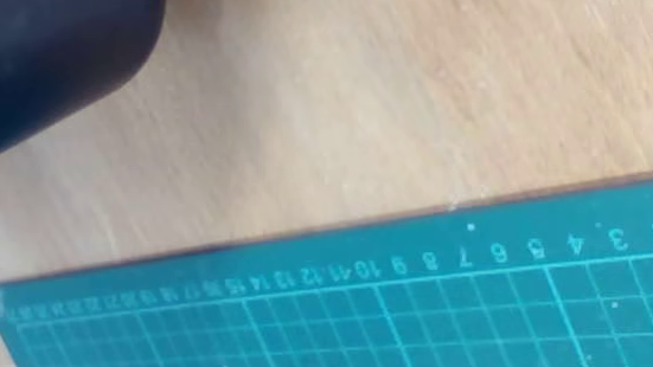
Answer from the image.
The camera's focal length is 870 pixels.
1. depth from camera for the spot at pixel <340, 348>
41 centimeters
2. How far apart are the spot at pixel <385, 175> and the spot at pixel <392, 236> in real space, point to point?
3 centimeters
3. Tell me how far into the scene the spot at pixel <392, 236> sits, measured from the camera.
37 centimeters
4. Compute the depth of the spot at pixel <385, 175> in camera coordinates.
37 centimeters
5. What's the spatial distance between the spot at pixel <261, 107> and the spot at pixel <340, 348>?
12 centimeters
